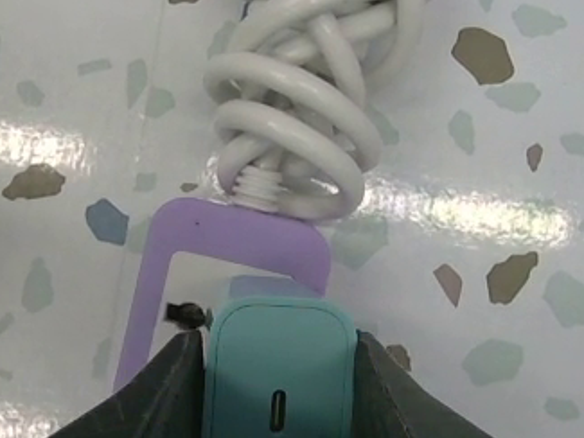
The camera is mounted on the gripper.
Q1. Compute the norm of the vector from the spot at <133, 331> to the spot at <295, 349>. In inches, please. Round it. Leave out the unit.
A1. 3

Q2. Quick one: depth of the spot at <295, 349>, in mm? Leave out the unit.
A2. 126

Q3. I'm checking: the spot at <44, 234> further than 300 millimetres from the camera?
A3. no

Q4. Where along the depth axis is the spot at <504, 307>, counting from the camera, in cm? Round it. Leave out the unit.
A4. 22

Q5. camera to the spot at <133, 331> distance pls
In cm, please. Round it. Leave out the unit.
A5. 18

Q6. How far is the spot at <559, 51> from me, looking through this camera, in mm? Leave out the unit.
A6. 228

